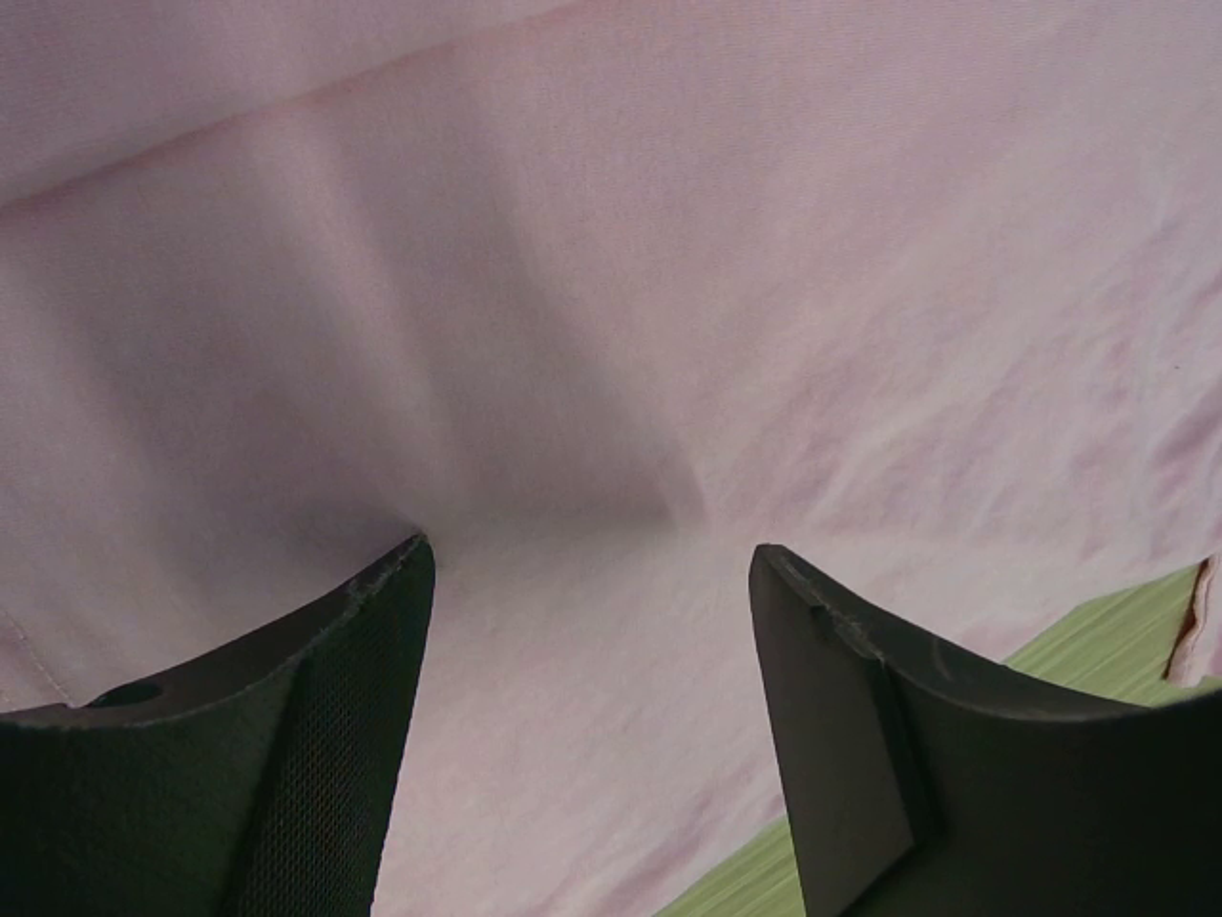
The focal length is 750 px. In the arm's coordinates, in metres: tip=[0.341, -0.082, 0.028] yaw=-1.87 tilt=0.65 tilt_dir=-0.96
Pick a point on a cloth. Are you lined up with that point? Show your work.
Cloth: pixel (604, 295)
Going straight down, the gripper lands at: (565, 521)
Error right in the image ≈ 0.009 m
Error up in the image ≈ 0.049 m
Image right, in the arm's axes = (cos(yaw), sin(yaw)) = (cos(-1.87), sin(-1.87)) = (-0.295, -0.956)
Image up, in the arm's axes = (-sin(yaw), cos(yaw)) = (0.956, -0.295)
Move = error right × image right + error up × image up = 0.009 × (-0.295, -0.956) + 0.049 × (0.956, -0.295) = (0.044, -0.023) m
Target = tip + move = (0.341, -0.082) + (0.044, -0.023) = (0.385, -0.105) m
Length of the move = √(0.044² + (-0.023)²) = 0.050 m
Lined up (within 0.02 m)? 0.050 ≥ 0.02, so no
